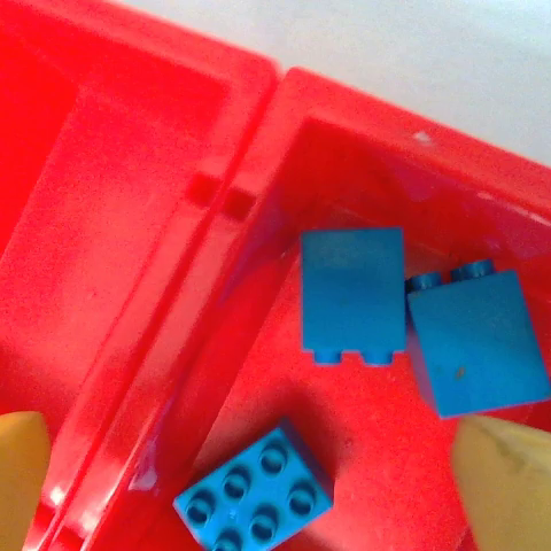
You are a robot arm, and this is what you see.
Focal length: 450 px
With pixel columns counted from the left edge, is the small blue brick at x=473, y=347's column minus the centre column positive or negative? positive
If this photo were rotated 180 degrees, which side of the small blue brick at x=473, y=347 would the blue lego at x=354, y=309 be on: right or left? right
